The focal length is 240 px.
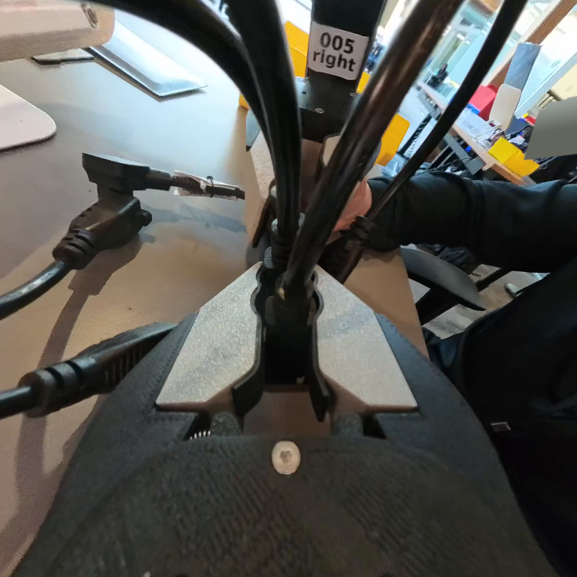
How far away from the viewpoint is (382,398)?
0.065m

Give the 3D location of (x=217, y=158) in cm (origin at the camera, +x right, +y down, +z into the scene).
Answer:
(-8.7, -16.0, 29.7)

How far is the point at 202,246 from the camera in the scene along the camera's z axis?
21.2 centimetres

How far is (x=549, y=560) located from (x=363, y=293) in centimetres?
30.6

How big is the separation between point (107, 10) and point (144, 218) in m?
0.182

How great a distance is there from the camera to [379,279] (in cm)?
29.4

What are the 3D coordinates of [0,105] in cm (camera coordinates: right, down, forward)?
(-24.1, -15.3, 20.2)

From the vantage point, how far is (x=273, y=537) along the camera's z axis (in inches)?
1.58

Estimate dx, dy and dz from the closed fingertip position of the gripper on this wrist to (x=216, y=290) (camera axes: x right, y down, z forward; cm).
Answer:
(-5.7, 1.6, 4.1)

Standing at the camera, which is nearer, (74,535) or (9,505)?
(74,535)

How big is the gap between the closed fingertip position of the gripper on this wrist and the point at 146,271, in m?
0.107

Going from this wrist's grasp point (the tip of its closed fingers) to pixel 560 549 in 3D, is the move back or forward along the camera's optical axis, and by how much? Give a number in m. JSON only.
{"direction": "forward", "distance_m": 0.073}

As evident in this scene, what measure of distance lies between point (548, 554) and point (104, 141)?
0.584 metres

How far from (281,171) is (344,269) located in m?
0.107

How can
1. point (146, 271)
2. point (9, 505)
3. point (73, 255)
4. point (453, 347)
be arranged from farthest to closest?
point (453, 347), point (146, 271), point (73, 255), point (9, 505)

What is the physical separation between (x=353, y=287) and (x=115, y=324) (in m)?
0.215

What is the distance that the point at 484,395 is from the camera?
310 millimetres

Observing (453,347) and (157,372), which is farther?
(453,347)

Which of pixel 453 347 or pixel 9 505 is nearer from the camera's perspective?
pixel 9 505

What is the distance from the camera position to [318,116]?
0.565ft

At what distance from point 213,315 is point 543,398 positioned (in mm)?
374

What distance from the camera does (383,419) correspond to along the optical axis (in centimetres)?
6.1

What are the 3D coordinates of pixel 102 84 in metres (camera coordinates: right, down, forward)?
(-0.218, -0.238, 0.283)

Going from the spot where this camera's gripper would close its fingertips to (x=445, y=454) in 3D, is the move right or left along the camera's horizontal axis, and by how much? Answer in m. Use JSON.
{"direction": "right", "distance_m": 0.035}

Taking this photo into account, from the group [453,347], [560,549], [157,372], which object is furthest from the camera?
[453,347]

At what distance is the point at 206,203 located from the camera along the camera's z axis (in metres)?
0.244

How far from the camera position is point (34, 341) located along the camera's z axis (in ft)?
0.425
